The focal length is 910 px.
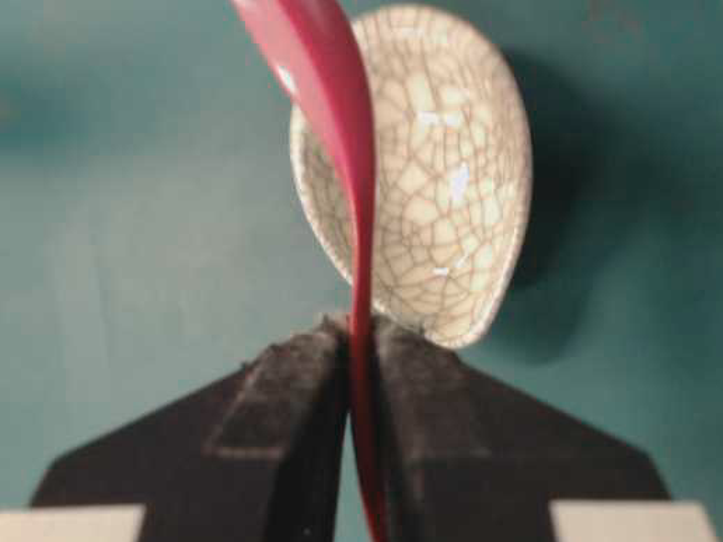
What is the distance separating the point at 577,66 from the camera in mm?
249

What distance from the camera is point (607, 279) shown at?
0.787ft

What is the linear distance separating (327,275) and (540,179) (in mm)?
67

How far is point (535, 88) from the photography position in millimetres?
253

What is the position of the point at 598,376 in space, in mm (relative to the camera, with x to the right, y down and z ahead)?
(62, 28, 238)

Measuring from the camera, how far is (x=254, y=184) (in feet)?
0.922

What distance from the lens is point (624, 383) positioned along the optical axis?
23.5cm

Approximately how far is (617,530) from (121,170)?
0.250m

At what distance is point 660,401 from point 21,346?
204mm

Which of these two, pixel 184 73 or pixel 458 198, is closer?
pixel 458 198

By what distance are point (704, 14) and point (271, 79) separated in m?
0.126

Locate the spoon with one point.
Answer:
(331, 109)

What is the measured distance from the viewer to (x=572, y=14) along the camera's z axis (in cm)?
25.2

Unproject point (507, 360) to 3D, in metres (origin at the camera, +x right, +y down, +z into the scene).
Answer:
(0.040, 0.024, 0.247)

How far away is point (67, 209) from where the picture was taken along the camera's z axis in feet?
1.001

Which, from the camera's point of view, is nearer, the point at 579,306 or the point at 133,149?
the point at 579,306

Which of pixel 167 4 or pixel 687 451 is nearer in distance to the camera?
pixel 687 451

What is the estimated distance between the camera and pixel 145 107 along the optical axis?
0.980 feet
